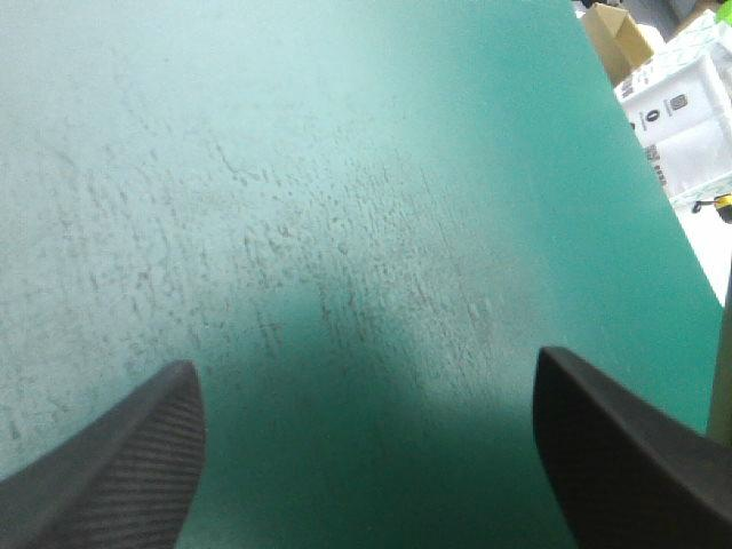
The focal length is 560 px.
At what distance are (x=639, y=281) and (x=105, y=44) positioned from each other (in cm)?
58.5

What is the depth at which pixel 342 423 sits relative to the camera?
0.367 m

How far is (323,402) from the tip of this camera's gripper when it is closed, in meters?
0.256

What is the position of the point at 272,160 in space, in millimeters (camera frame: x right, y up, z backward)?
(-65, 63, -417)

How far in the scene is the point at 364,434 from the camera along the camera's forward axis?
1.223 ft

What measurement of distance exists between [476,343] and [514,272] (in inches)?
3.77

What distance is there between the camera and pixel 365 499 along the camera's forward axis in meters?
0.355

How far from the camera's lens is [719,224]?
3.653 feet

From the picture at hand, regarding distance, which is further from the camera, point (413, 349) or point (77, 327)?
point (413, 349)

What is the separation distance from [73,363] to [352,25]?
0.383 metres

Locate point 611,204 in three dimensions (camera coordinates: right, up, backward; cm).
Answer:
(30.1, 5.1, -68.6)

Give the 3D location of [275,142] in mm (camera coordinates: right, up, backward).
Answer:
(-65, 78, -424)

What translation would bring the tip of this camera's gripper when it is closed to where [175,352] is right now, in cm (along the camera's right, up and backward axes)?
(-10.8, -2.9, -20.5)

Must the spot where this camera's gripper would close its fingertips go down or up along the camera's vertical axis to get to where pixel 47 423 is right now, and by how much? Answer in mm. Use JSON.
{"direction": "down", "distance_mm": 54}

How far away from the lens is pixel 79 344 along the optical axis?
0.298 metres

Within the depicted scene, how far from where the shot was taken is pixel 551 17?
0.801m

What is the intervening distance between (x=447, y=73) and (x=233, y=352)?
38.7 cm

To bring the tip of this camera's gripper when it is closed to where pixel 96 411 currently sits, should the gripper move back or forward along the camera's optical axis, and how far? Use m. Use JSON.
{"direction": "forward", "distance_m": 0.171}

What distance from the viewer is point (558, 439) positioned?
0.350 feet

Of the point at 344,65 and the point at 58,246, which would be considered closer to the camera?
the point at 58,246

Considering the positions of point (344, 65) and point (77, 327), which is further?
point (344, 65)

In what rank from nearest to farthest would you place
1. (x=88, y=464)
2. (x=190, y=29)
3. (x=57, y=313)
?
(x=88, y=464)
(x=57, y=313)
(x=190, y=29)

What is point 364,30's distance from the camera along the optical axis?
538 mm

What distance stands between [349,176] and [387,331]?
0.129 meters

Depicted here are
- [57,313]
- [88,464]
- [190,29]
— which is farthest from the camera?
[190,29]

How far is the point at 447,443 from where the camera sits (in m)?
0.405

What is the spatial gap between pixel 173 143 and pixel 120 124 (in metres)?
0.033
